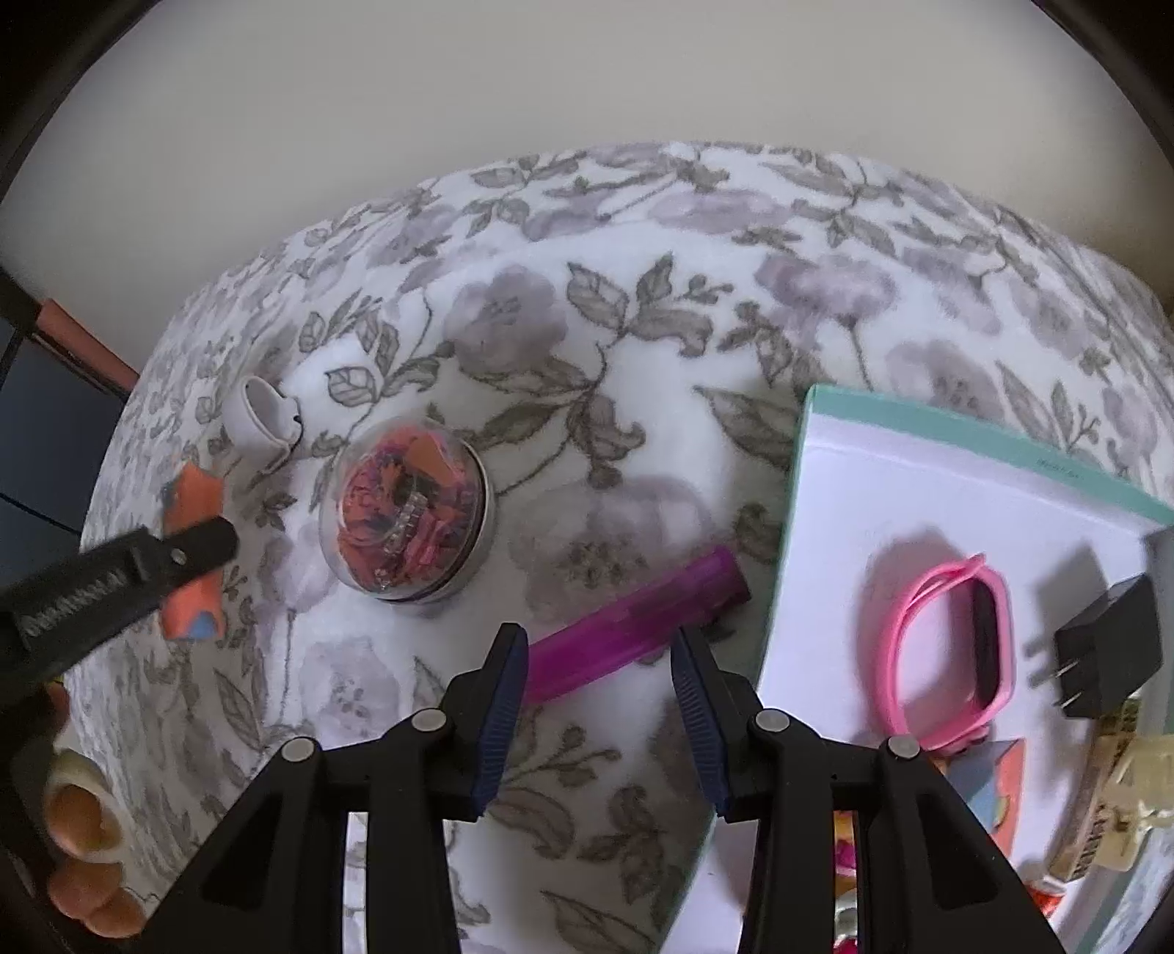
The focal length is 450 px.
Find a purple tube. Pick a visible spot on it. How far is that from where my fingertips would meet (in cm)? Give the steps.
Where the fingertips would meet: pixel (598, 641), depth ≈ 12.9 cm
Purple tube: pixel (630, 624), depth ≈ 13.4 cm
Ahead = object depth - fingertip depth = 13.4 - 12.9 = 0.5 cm
Right of the fingertips ≈ 1.0 cm
Down from the fingertips ≈ -0.4 cm
Distance = √(ahead² + right² + down²) = √(0.5² + 1.0² + (-0.4)²) = 1.2 cm
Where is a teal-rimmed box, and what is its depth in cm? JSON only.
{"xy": [916, 423], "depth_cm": 11.9}
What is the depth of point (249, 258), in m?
0.374
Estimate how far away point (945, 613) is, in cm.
11.6
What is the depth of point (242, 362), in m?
0.271
